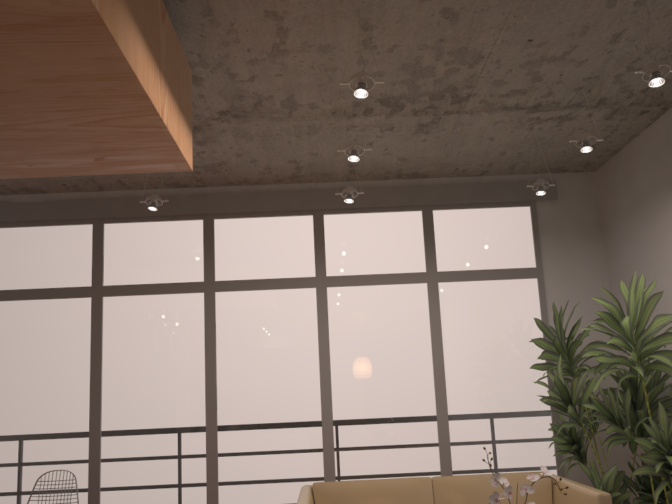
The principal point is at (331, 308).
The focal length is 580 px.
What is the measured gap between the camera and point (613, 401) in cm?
383

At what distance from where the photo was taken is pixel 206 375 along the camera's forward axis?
5158mm

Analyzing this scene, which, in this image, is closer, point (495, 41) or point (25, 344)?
point (495, 41)

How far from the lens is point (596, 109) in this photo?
4256 millimetres

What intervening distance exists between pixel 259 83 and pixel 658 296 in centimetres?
287

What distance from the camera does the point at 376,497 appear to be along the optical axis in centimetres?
381

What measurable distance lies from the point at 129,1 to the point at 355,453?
3.92m

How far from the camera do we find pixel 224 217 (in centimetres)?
538

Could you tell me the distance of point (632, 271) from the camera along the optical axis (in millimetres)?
4923

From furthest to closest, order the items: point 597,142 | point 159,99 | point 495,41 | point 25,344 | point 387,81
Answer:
point 25,344
point 597,142
point 387,81
point 495,41
point 159,99

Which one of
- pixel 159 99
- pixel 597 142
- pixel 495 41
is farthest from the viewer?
pixel 597 142

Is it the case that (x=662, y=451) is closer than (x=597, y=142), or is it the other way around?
(x=662, y=451)

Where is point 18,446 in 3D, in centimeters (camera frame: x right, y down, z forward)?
(-273, 121, 506)

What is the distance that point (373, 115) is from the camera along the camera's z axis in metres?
4.20

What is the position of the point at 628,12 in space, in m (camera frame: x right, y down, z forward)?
(1.62, -1.61, 3.17)

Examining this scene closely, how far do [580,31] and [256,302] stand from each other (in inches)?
128

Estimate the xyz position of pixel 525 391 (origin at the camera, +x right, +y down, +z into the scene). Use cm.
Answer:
(173, 74, 517)

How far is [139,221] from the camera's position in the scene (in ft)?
17.6

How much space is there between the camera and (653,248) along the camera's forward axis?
460cm

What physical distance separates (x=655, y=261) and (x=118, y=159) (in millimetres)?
4006

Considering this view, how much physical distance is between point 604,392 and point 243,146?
320 cm

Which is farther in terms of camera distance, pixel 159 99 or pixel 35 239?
pixel 35 239

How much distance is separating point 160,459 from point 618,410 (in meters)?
3.65
